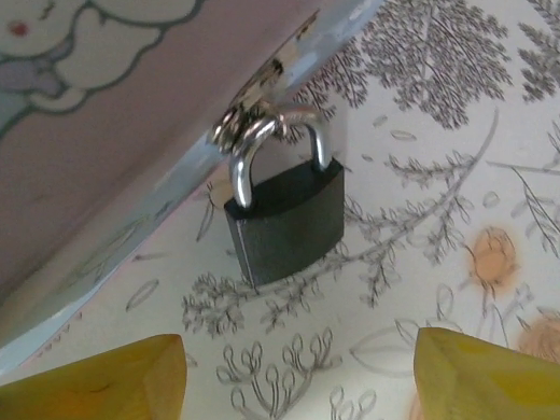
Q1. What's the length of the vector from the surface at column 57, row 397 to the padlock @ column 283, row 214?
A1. approximately 6.0 centimeters

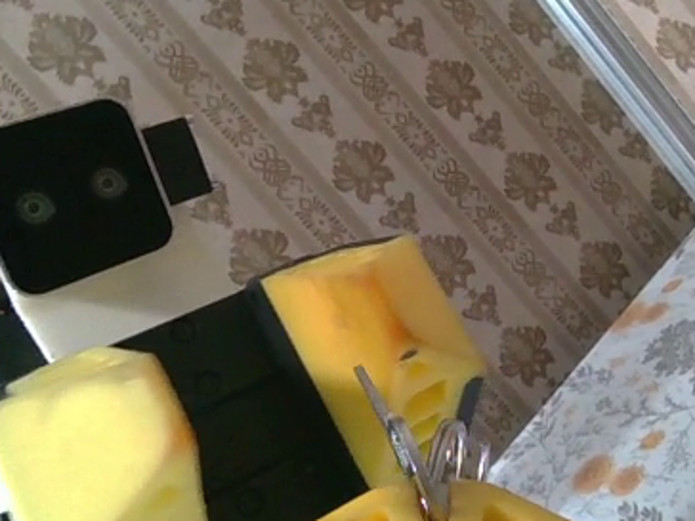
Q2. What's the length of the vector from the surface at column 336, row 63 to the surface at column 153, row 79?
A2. approximately 18.5 centimeters

